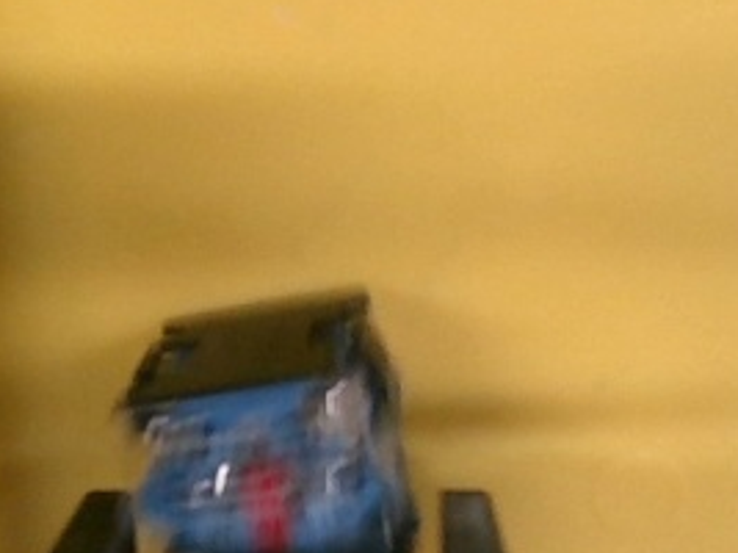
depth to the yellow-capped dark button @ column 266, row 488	13.9 cm
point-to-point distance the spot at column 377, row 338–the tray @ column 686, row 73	6.1 cm
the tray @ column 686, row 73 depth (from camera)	15.9 cm
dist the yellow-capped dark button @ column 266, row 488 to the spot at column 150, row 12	6.8 cm
